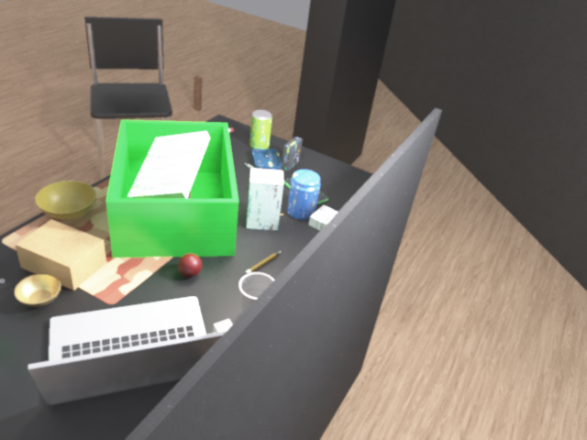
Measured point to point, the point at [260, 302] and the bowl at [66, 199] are 0.8m apart.
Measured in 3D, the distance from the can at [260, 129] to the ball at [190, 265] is 0.7m.
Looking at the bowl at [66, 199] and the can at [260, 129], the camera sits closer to the bowl.
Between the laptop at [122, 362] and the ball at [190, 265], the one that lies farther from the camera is the ball.
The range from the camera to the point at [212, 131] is 1.6m.
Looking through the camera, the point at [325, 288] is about 1.2m away.
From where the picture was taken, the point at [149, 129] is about 1.5m away.
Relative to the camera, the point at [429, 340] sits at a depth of 2.5m.
